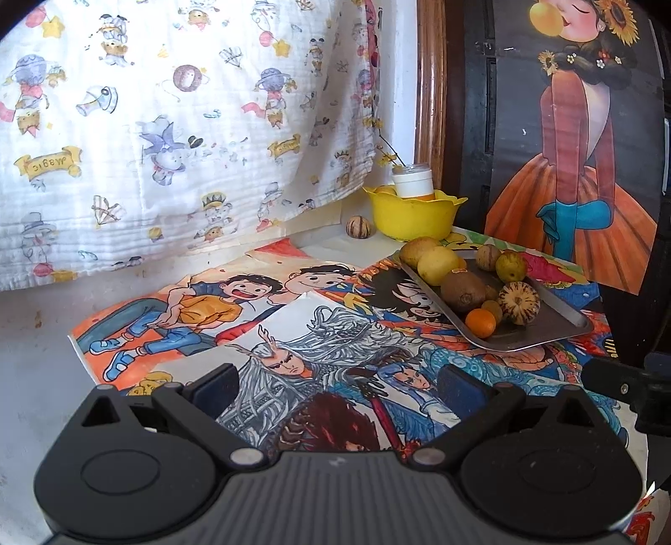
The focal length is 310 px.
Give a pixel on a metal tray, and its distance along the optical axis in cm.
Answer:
[558, 323], 32.4 cm

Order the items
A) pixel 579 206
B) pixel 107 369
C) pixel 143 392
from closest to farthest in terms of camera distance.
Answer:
1. pixel 143 392
2. pixel 107 369
3. pixel 579 206

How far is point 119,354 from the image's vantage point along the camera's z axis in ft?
0.738

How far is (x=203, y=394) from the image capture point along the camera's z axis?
9.9 centimetres

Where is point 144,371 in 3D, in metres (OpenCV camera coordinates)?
(-0.157, 0.066, 0.212)

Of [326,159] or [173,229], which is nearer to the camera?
[173,229]

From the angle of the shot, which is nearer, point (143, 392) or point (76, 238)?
point (143, 392)

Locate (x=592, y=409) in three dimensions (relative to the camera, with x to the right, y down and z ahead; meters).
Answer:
(0.075, 0.035, 0.063)

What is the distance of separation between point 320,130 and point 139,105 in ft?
1.116

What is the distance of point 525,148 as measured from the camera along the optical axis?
729 millimetres

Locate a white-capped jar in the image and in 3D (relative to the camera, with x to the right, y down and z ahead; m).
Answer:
(413, 181), at (0.148, -0.213, 0.572)

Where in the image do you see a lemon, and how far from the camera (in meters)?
(437, 265), 0.405 meters

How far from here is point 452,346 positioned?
0.291 meters

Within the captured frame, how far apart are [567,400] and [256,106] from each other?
1.332 ft

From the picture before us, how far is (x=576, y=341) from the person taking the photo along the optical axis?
28.5cm

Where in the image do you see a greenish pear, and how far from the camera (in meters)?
(512, 266), 0.406 meters

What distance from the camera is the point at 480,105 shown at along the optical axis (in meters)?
0.752

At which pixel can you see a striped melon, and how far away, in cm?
(518, 303), 31.0 cm

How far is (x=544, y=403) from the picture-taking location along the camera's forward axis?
75mm

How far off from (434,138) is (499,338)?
1.860ft

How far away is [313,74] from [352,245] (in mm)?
325

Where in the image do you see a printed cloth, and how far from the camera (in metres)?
(168, 125), 0.253 metres

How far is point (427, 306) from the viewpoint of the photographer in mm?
371
